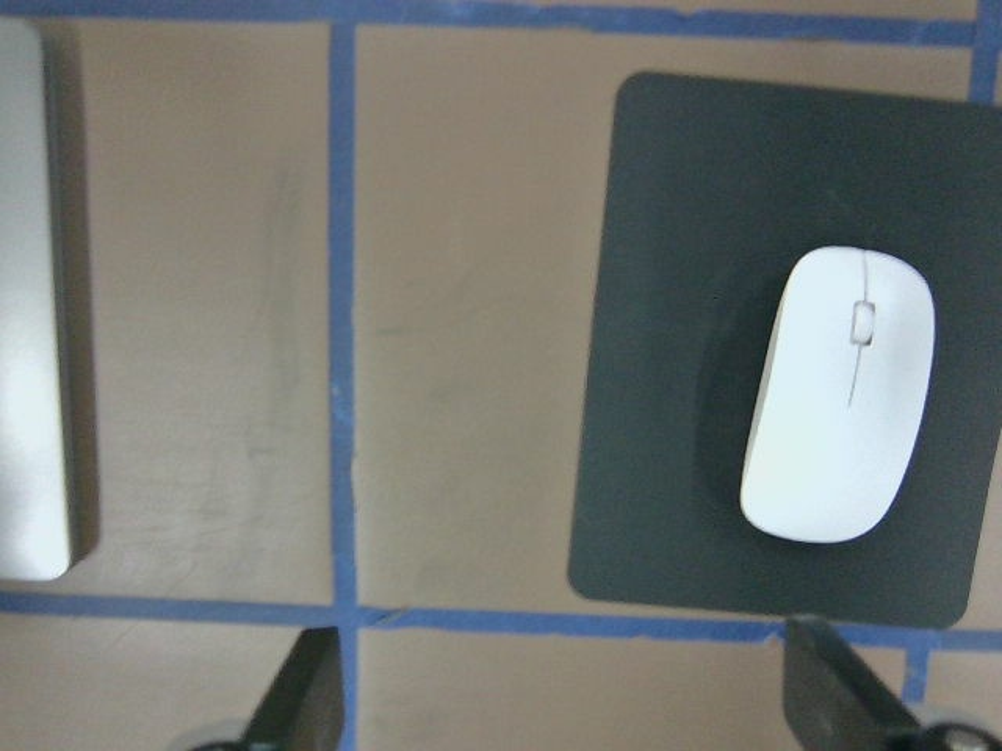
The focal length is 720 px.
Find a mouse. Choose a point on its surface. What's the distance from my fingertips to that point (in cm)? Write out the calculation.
Where the fingertips would meet: pixel (559, 642), depth ≈ 16.0 cm
Mouse: pixel (843, 387), depth ≈ 26.2 cm
Forward = object depth − fingertip depth = 26.2 − 16.0 = 10.2 cm
Right of the fingertips ≈ 11.0 cm
Down from the fingertips ≈ -5.4 cm
Straight-line distance = √(forward² + right² + down²) = √(10.2² + 11.0² + (-5.4)²) = 15.9 cm
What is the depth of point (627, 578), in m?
0.30
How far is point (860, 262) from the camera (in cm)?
26.1
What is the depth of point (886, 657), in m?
0.30
